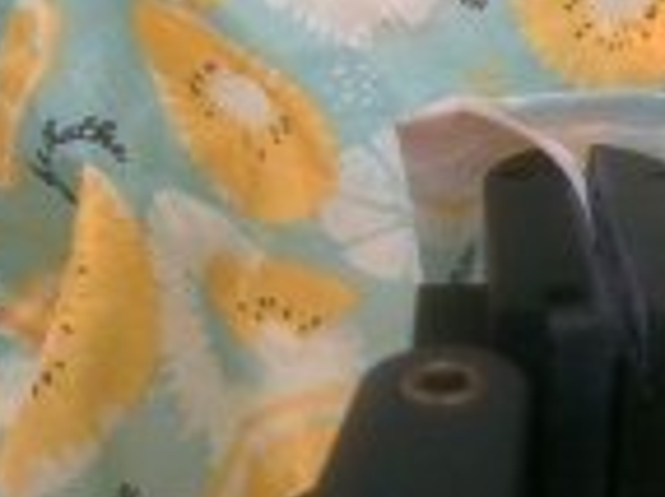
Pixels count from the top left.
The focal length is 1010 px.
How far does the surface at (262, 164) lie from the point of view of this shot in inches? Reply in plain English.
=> Measured from the camera, the surface at (262, 164) is 8 inches away.
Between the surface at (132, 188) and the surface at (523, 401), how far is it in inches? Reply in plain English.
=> The real-world distance between the surface at (523, 401) and the surface at (132, 188) is approximately 5 inches.
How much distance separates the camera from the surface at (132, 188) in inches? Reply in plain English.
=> Measured from the camera, the surface at (132, 188) is 7 inches away.
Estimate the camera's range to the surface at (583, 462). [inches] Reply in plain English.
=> In camera coordinates, the surface at (583, 462) has a depth of 3 inches.
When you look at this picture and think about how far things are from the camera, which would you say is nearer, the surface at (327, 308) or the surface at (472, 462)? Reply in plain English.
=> Checking the surface at (327, 308) against the surface at (472, 462), the one with less depth is the surface at (472, 462).
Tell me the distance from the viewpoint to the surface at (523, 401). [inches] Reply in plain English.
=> From the look of it, the surface at (523, 401) is 3 inches from the camera.
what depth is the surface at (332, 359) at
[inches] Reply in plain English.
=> Measured from the camera, the surface at (332, 359) is 7 inches away.
